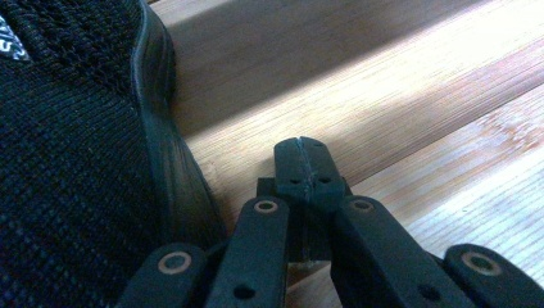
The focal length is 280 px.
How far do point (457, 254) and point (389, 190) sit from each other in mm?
53

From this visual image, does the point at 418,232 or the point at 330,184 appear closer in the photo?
the point at 330,184

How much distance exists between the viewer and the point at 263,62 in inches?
6.05

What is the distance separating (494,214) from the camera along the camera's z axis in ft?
0.330

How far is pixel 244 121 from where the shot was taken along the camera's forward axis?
0.443ft

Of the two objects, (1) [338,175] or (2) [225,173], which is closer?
(1) [338,175]

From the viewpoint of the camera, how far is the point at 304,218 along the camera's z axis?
0.078 m

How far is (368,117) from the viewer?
126mm

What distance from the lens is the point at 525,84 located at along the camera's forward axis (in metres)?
0.123

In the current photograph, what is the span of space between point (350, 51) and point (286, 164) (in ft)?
0.304

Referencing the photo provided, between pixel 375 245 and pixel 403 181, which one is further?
pixel 403 181

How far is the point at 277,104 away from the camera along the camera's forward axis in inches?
5.40

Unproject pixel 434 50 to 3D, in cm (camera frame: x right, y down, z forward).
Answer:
(8.2, -5.3, 14.0)

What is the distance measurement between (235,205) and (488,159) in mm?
101

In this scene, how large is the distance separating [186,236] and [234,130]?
0.066 meters

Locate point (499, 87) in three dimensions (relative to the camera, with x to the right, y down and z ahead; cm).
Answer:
(10.2, -3.0, 12.4)

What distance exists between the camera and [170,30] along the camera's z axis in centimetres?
18.0
